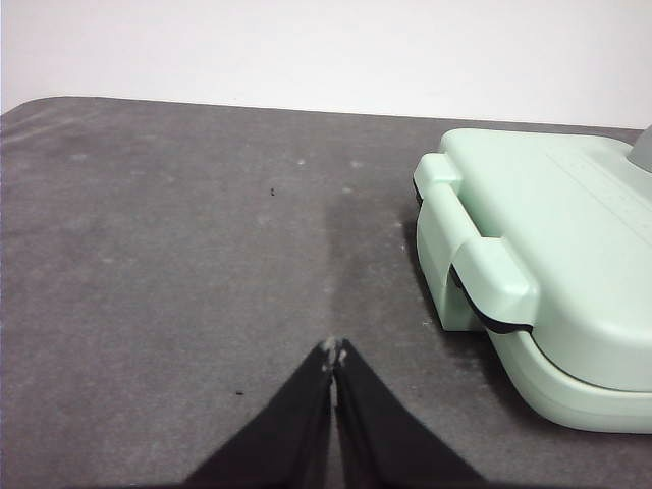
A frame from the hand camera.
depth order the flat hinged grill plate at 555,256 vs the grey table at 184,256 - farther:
The grey table
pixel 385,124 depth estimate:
0.660 m
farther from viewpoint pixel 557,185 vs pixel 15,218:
Pixel 15,218
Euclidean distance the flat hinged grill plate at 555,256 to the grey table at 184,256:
0.256 m
